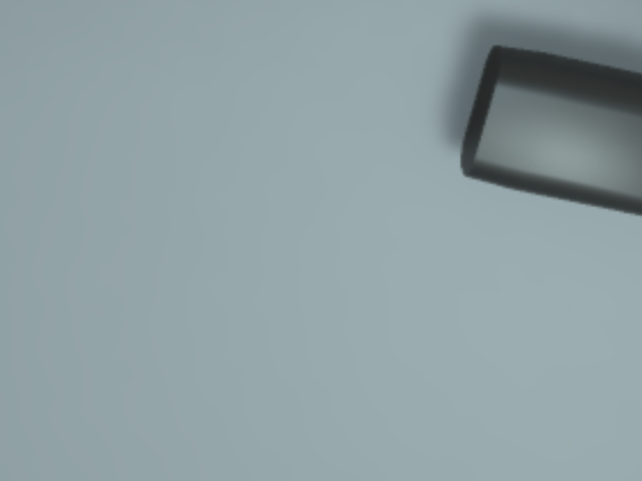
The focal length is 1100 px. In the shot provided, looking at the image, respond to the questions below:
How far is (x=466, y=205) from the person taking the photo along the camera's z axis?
0.142 metres

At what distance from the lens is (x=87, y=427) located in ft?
0.509

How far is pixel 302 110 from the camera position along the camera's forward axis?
0.137m

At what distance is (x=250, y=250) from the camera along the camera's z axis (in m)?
0.145

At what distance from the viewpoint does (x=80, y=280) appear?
146 mm
